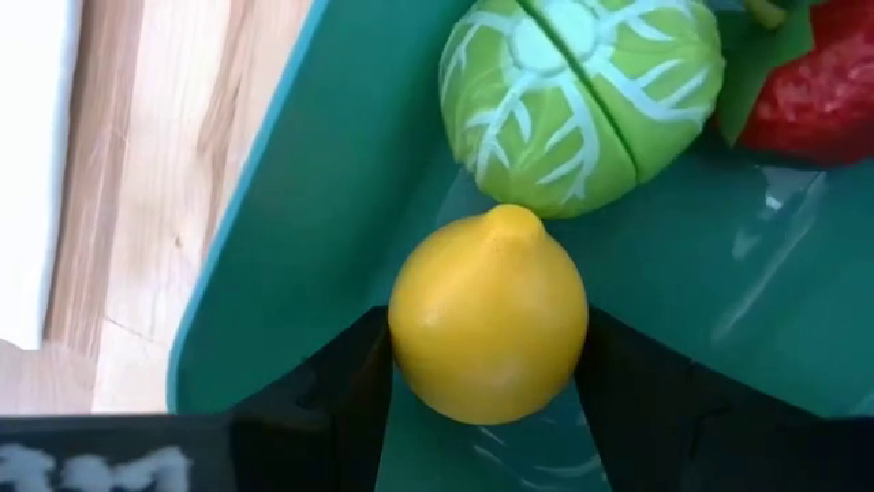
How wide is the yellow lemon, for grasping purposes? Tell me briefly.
4.1 cm or so.
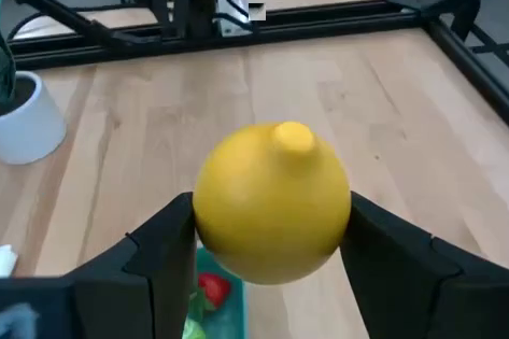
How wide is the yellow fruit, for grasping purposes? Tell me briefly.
4.1 cm or so.
